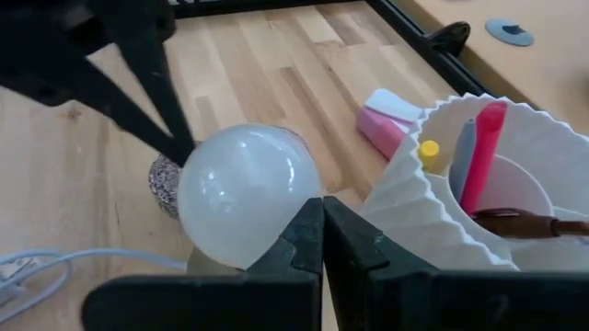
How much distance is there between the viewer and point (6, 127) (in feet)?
0.901

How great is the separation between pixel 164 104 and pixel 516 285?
12.4 centimetres

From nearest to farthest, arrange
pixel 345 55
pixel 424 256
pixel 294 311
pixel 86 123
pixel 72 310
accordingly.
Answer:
pixel 294 311 < pixel 424 256 < pixel 72 310 < pixel 86 123 < pixel 345 55

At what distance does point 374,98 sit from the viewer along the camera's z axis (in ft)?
0.978

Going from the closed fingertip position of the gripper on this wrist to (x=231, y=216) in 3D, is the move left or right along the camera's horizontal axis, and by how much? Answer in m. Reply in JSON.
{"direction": "left", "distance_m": 0.034}

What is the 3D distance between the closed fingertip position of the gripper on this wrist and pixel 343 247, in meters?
0.035

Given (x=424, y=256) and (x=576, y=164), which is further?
(x=576, y=164)

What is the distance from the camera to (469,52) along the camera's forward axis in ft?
1.403

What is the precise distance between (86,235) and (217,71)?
0.716 ft

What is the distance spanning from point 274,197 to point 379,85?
295 mm

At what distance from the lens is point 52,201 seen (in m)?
0.237

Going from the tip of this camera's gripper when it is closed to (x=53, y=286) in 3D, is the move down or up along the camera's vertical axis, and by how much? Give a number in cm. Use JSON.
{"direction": "down", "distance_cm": 6.5}

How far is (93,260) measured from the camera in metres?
0.215

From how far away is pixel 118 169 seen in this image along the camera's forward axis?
0.261 meters

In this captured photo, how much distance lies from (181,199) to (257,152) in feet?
0.117

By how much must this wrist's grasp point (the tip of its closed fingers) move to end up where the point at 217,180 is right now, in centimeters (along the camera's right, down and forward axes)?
(-4.0, -1.2, 0.5)

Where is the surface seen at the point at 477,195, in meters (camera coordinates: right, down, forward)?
(0.109, 0.019, 0.177)

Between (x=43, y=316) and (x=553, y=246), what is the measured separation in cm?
29.6

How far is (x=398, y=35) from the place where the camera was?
17.12 inches

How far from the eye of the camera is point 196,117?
0.305 m

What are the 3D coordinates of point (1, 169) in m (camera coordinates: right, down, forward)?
(-0.248, 0.005, 0.249)

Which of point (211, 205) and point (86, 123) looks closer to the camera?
point (211, 205)

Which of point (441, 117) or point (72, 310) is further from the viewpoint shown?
point (72, 310)

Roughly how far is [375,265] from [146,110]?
304mm

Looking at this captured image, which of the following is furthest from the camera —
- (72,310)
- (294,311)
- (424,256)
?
(72,310)

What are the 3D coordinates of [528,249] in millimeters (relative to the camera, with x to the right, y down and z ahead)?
(114, 41, 143)

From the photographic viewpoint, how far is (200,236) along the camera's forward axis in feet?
0.380
